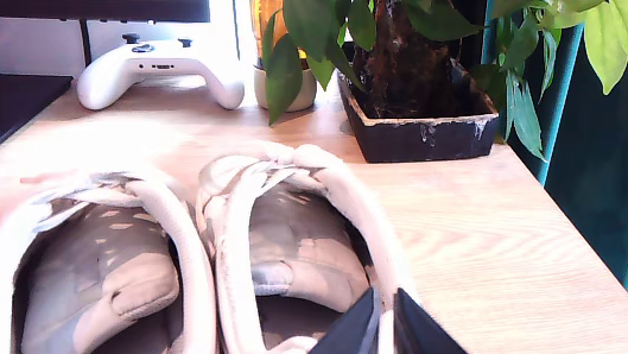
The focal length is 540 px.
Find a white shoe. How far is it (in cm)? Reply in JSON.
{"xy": [276, 204], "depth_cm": 27.1}
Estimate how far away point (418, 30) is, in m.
0.438
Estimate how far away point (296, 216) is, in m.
0.273
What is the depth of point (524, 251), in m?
0.370
